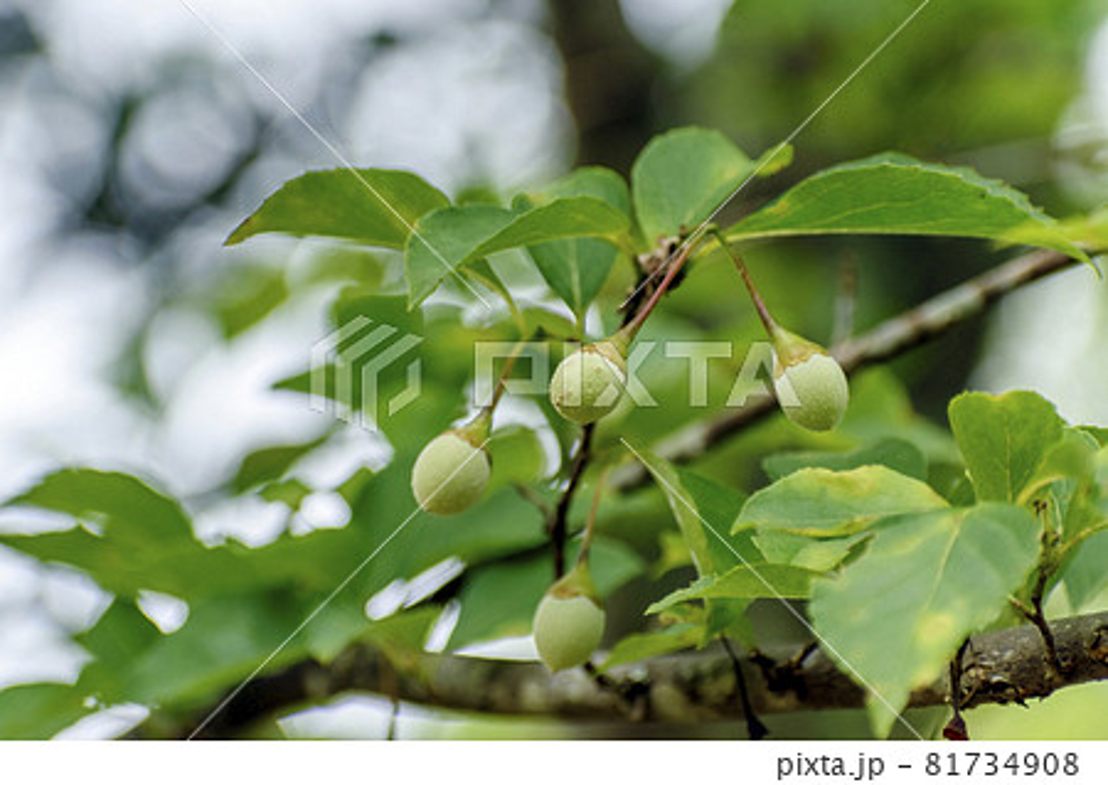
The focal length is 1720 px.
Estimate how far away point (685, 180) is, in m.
0.269
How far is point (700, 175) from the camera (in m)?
0.269
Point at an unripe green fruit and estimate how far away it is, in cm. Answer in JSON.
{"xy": [449, 473], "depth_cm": 25.5}
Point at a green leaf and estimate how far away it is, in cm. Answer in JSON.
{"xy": [904, 205], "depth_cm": 23.1}
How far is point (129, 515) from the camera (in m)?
0.302
